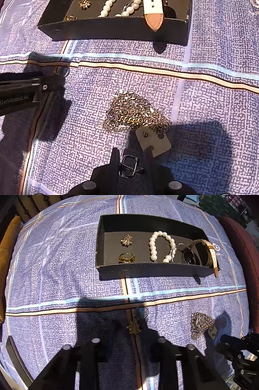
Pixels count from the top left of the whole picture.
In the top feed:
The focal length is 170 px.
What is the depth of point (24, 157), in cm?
18.6
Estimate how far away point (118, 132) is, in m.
0.164
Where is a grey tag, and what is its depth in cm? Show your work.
Position in the image: (154, 143)
Endpoints: (147, 126), (160, 154)
Size in the image = √((160 − 147)² + (154 − 126)²) = 31 px
True size ≈ 2.8 cm
Distance = focal length × true size / size in the image = 170 × 2.8 / 31 = 15.4 cm
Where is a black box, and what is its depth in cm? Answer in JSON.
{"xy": [103, 29], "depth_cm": 18.0}
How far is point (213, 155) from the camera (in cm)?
13.2
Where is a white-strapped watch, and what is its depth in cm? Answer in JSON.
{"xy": [153, 3], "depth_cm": 12.9}
